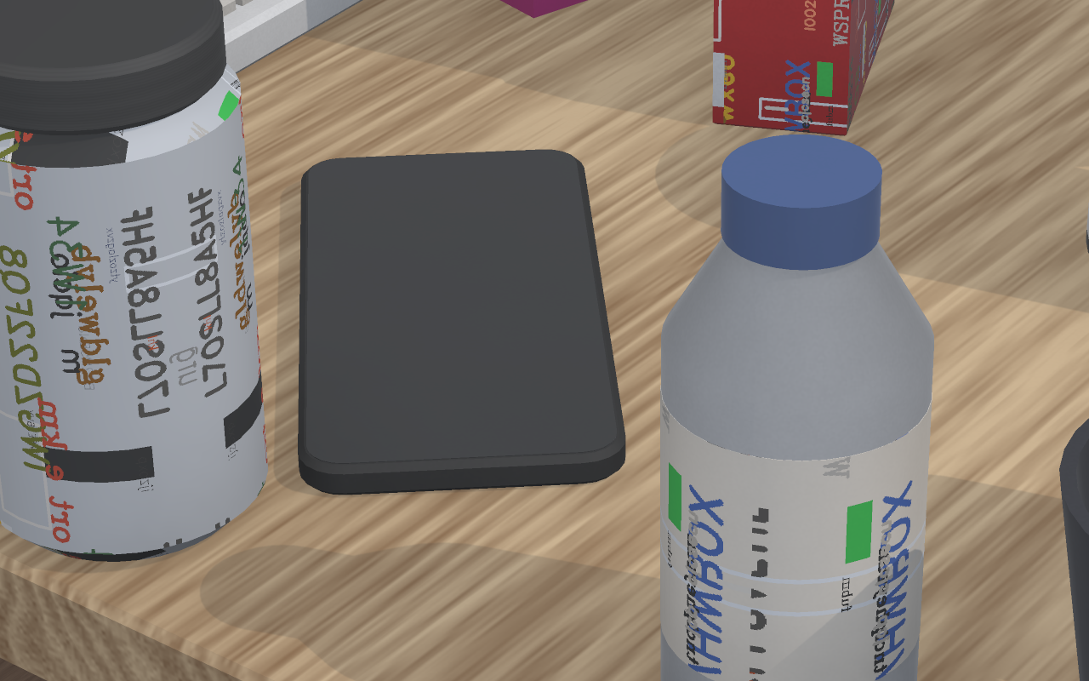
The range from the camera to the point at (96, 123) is 64 centimeters.
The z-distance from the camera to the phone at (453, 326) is 77 centimeters.
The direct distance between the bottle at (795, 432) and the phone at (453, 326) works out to 19 centimeters.
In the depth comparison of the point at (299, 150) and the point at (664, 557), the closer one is the point at (664, 557).
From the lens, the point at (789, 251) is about 59 centimeters away.
